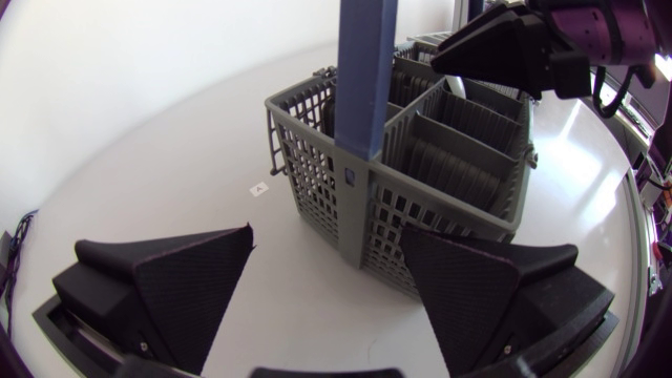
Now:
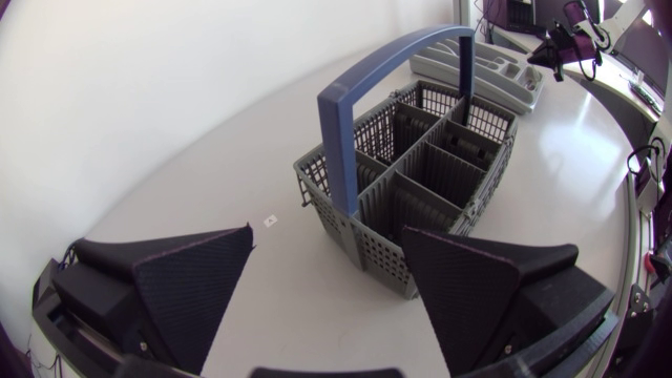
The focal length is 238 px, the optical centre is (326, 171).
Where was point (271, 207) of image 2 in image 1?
[260, 173]
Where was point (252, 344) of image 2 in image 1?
[233, 363]
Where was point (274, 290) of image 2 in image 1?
[265, 282]
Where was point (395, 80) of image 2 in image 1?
hidden
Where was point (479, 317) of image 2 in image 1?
on the gripper
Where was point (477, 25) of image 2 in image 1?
hidden
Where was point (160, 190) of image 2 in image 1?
[123, 156]
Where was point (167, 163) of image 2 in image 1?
[136, 128]
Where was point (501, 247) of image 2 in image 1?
on the gripper
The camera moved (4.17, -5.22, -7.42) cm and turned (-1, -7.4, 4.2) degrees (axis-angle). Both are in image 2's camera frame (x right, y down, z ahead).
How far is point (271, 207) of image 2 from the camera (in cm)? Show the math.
Same point in image 1: (260, 173)
Lens distortion: small
With the camera's turn undone = (260, 173) rotated by (1, 7.4, -4.2) degrees = (292, 172)
Shift in y = 172 - 207 = -35 px
Pixels from centre = 172 - 171 = 1 px
Depth = (focal length * move down - pixels from centre * move ahead) / shift = (238 * (-5.22) - 1 * (-7.42)) / (-35) = (-1242.36 - (-7.42)) / (-35) = -1234.94 / (-35) = 35.3 cm
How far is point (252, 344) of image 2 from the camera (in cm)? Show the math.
Same point in image 1: (233, 363)
Lens distortion: too large to triangulate
Estimated depth ≈ 20.7 cm
